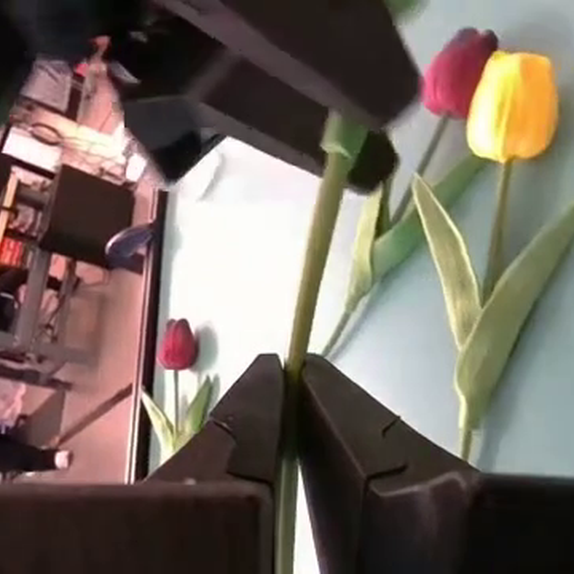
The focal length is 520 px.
Where along the depth axis is the yellow tulip located at 511,102, counting from the camera? Answer: It's 214 millimeters away.
Looking at the yellow tulip located at 511,102, how wide is it? Answer: Best guess: 35 millimeters.
